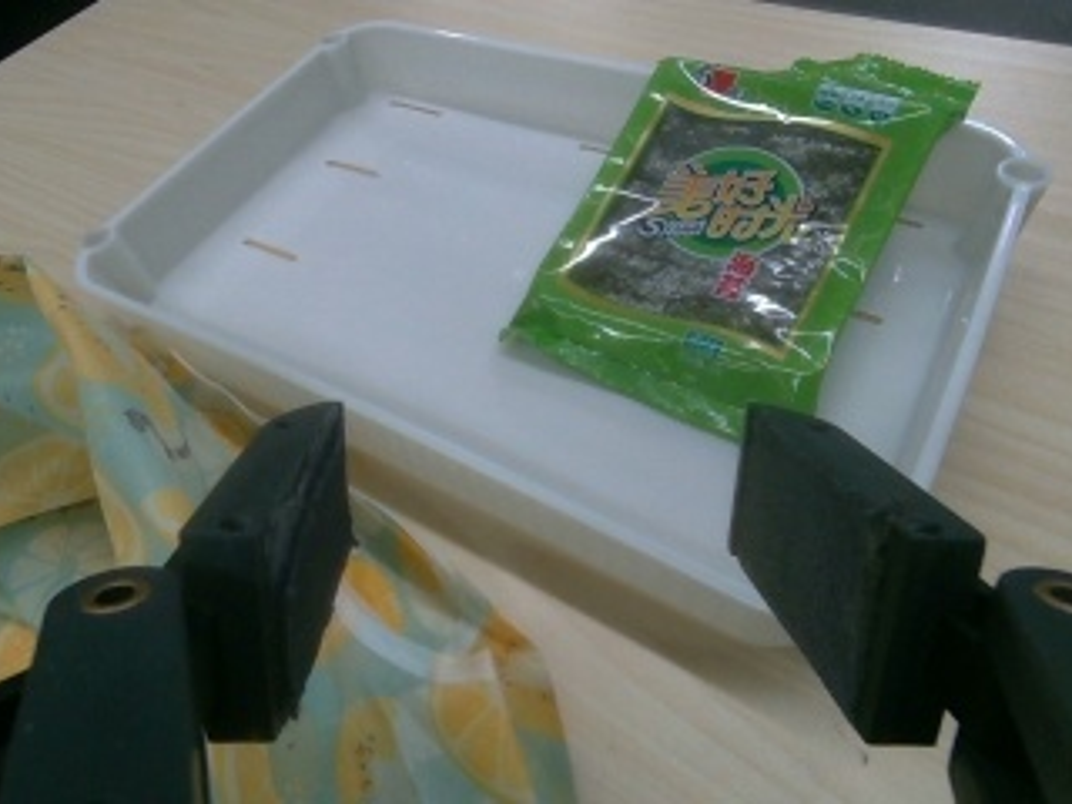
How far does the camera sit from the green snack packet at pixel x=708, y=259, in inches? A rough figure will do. 10
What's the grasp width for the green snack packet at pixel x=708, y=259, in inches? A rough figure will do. 4
